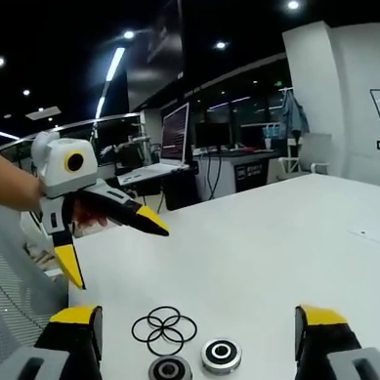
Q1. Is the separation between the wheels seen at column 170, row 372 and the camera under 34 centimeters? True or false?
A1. True

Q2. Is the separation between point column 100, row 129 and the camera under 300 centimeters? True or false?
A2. False

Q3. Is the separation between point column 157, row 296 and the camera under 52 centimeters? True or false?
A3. True

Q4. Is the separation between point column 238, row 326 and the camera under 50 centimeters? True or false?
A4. True

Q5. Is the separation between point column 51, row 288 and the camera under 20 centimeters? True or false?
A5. False

